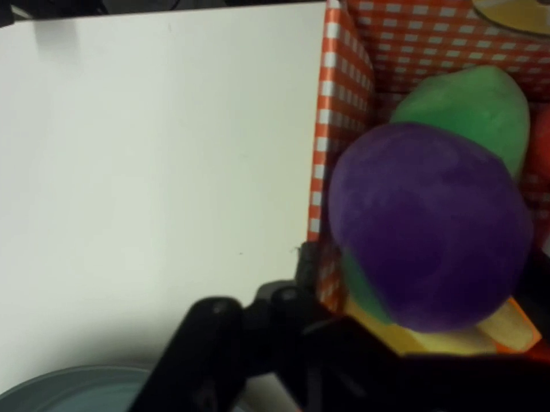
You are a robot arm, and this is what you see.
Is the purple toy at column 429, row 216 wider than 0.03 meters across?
Yes.
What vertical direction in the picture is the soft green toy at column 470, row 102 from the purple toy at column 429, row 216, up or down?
Up.
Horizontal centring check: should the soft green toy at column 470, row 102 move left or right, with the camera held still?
Left.
